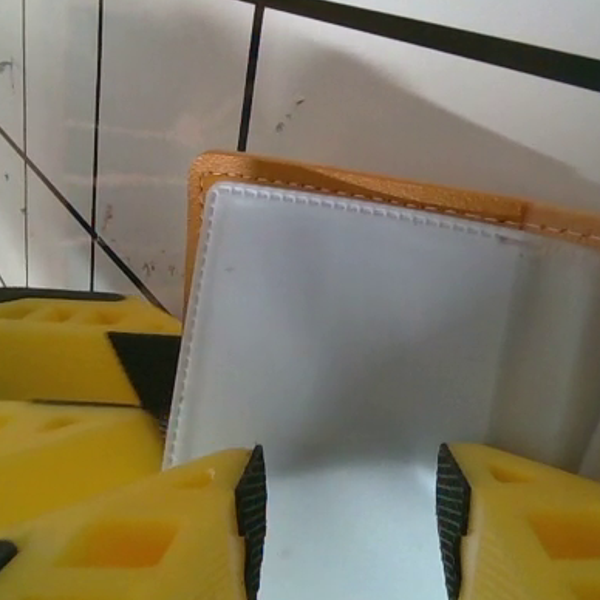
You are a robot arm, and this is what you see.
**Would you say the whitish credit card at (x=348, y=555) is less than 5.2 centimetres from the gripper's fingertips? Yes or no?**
yes

